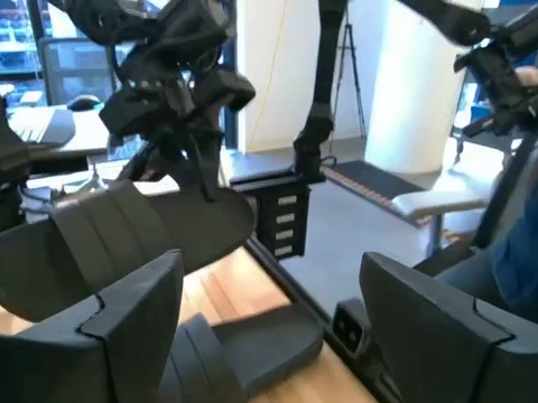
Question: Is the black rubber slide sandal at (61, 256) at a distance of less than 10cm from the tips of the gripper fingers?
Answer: no

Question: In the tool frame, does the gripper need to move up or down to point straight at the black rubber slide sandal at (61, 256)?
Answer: down

